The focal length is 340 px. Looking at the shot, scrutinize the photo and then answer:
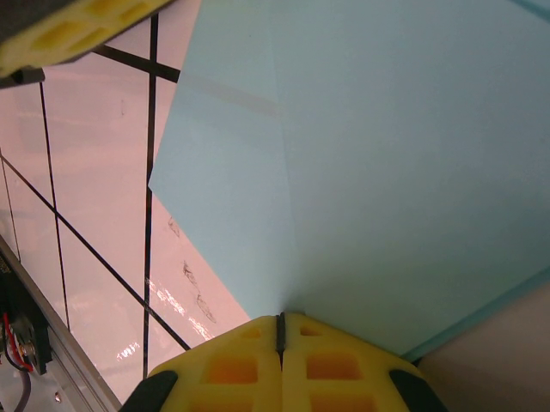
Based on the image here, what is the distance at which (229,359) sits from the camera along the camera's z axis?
0.071 m

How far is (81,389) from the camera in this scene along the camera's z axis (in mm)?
264

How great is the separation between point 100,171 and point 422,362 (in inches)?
5.61

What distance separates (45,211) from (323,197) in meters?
0.211

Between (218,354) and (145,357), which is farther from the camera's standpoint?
(145,357)

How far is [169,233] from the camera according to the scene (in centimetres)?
12.3

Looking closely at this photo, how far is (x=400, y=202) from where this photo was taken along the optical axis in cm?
6.6

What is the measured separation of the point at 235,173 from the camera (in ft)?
0.308

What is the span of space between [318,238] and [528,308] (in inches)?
1.64

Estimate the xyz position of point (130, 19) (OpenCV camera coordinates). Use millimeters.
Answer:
(-30, -40, 70)

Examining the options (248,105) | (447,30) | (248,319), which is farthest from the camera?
(248,319)

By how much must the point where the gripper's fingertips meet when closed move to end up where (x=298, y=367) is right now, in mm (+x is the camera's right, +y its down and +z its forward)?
(2, -4, -29)

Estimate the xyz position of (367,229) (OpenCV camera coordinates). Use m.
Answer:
(0.020, 0.004, 0.072)

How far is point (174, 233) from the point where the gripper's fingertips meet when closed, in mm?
54

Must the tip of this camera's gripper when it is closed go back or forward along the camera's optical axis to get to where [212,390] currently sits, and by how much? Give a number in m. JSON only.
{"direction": "back", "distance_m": 0.035}

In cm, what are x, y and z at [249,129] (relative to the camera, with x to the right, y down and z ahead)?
(-0.6, -2.1, 8.7)

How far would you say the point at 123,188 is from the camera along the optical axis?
0.139 m

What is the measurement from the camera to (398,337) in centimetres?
7.3

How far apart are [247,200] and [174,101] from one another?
40 millimetres

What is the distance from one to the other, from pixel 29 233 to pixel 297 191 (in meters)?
0.258

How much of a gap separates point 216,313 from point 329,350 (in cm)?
5.6

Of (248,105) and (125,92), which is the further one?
(125,92)

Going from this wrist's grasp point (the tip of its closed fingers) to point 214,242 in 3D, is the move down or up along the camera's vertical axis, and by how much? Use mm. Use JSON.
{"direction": "up", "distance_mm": 24}

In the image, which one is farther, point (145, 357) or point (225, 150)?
point (145, 357)

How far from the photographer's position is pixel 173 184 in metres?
0.115

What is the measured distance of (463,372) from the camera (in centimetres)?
6.6

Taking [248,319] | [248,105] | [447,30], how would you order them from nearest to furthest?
[447,30] < [248,105] < [248,319]
